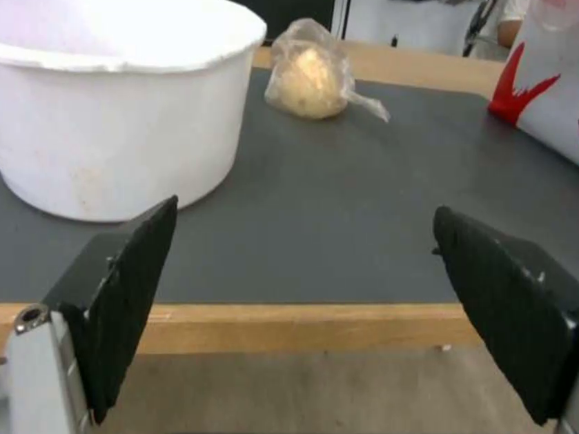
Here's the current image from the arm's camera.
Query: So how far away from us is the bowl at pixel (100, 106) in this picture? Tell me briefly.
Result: 18.3 centimeters, roughly.
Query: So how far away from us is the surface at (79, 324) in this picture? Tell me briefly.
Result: 7.3 centimeters, roughly.
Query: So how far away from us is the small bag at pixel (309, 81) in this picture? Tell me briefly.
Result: 39.2 centimeters, roughly.
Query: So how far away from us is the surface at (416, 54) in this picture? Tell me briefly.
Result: 80.1 centimeters, roughly.
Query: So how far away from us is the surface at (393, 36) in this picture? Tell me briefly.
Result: 311.5 centimeters, roughly.
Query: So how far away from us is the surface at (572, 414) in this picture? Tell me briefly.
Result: 7.9 centimeters, roughly.
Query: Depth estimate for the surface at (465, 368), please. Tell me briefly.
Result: It's 117.3 centimeters away.
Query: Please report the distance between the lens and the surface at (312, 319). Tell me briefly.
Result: It's about 21.6 centimeters away.
